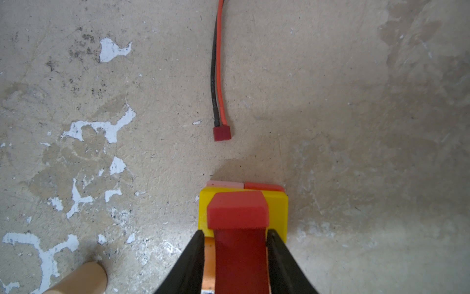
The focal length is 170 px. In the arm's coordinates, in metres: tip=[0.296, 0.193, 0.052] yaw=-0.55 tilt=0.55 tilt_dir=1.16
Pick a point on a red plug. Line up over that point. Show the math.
Red plug: pixel (222, 135)
Spot straight below the gripper: (237, 215)
Gap right in the picture ≈ -0.011 m
Gap up in the picture ≈ 0.061 m
Picture right, in the arm's axes = (cos(yaw), sin(yaw)) = (cos(-0.55), sin(-0.55)) = (0.853, -0.523)
Picture up, in the arm's axes = (-sin(yaw), cos(yaw)) = (0.523, 0.853)
Move = gap right × picture right + gap up × picture up = -0.011 × (0.853, -0.523) + 0.061 × (0.523, 0.853) = (0.023, 0.058) m
Target = tip + move = (0.296, 0.193) + (0.023, 0.058) = (0.319, 0.251) m
Distance to move = √(0.023² + 0.058²) = 0.062 m
Lined up already (within 0.02 m)? 0.062 ≥ 0.02, so no
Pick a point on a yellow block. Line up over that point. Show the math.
Yellow block: pixel (276, 198)
Spot straight below the gripper: (237, 215)
Gap right in the picture ≈ 0.028 m
Gap up in the picture ≈ 0.019 m
Picture right, in the arm's axes = (cos(yaw), sin(yaw)) = (cos(-0.55), sin(-0.55)) = (0.853, -0.523)
Picture up, in the arm's axes = (-sin(yaw), cos(yaw)) = (0.523, 0.853)
Move = gap right × picture right + gap up × picture up = 0.028 × (0.853, -0.523) + 0.019 × (0.523, 0.853) = (0.034, 0.002) m
Target = tip + move = (0.296, 0.193) + (0.034, 0.002) = (0.330, 0.195) m
Distance to move = √(0.034² + 0.002²) = 0.034 m
Lined up already (within 0.02 m)? 0.034 ≥ 0.02, so no
